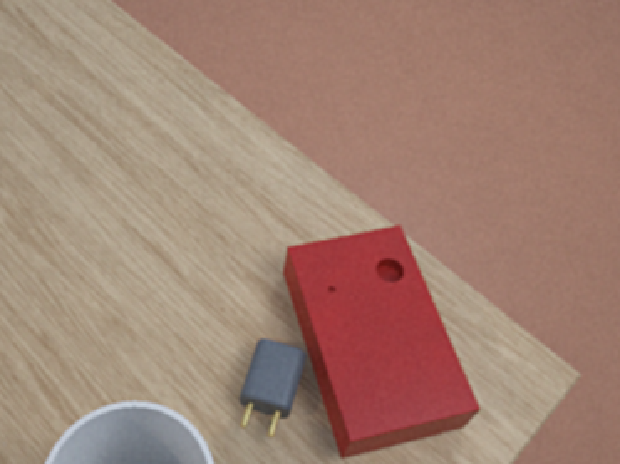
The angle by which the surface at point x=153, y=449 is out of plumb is 2 degrees.
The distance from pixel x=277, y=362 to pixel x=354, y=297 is 7 centimeters.
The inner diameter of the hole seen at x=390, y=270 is 2 centimeters.
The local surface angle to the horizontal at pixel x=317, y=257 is 0 degrees.
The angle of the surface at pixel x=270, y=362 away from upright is 90 degrees.
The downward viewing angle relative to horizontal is 56 degrees.
